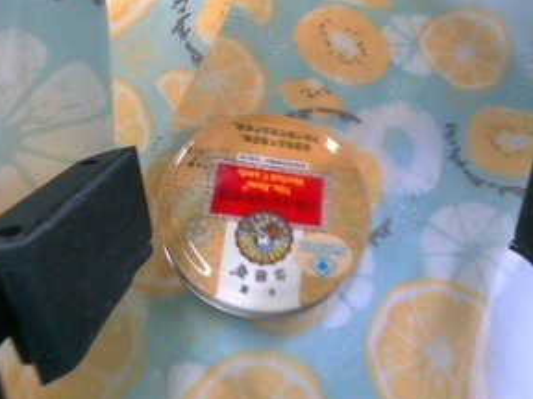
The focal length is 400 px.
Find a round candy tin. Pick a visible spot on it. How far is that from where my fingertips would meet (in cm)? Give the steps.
Where the fingertips would meet: at (323, 185), depth: about 10.8 cm
Round candy tin: at (267, 211), depth: about 13.1 cm
Forward = object depth - fingertip depth = 13.1 - 10.8 = 2.3 cm
Right of the fingertips: about -1.7 cm
Down from the fingertips: about 0.7 cm
Total distance = sqrt(forward^2 + right^2 + down^2) = sqrt(2.3^2 + (-1.7)^2 + 0.7^2) = 2.9 cm
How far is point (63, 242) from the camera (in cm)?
6.5
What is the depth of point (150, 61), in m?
0.168
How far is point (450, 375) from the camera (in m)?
0.141
